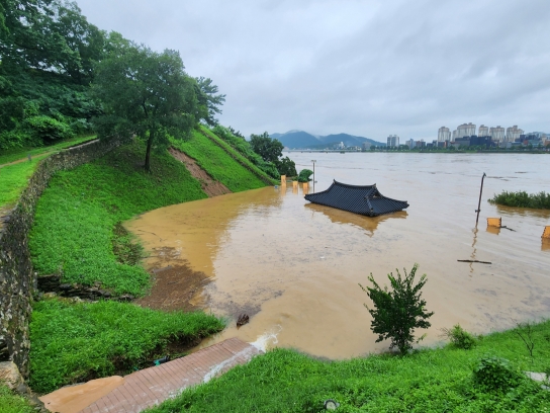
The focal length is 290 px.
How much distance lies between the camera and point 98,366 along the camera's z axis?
5.87 metres

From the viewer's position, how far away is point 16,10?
23.3 meters

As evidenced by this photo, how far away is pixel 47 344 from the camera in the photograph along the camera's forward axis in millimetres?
6219

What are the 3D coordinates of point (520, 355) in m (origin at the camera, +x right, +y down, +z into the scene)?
(5.20, 3.16, 5.86)

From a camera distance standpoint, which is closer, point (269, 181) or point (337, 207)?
point (337, 207)

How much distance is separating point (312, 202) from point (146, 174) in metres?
14.8

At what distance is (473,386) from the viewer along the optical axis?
394cm

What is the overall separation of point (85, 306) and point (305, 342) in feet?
19.4

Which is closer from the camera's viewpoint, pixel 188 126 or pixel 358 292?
pixel 358 292

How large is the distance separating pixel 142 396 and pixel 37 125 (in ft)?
76.8

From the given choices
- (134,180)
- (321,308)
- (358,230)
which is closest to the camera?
(321,308)

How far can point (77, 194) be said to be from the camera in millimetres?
17324

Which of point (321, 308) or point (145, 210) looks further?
point (145, 210)

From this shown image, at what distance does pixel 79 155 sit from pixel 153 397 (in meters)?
20.2

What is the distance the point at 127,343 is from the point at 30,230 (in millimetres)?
7154

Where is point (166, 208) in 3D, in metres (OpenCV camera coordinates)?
(-8.37, 0.11, 22.60)

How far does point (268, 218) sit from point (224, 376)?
643 inches

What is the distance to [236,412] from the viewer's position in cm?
418

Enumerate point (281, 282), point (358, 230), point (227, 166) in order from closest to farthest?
point (281, 282), point (358, 230), point (227, 166)

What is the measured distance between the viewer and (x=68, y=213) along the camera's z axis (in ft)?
46.1

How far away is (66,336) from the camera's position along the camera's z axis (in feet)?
21.4

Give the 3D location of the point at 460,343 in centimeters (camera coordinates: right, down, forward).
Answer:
(466, 343, 699)

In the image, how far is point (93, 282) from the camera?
934cm
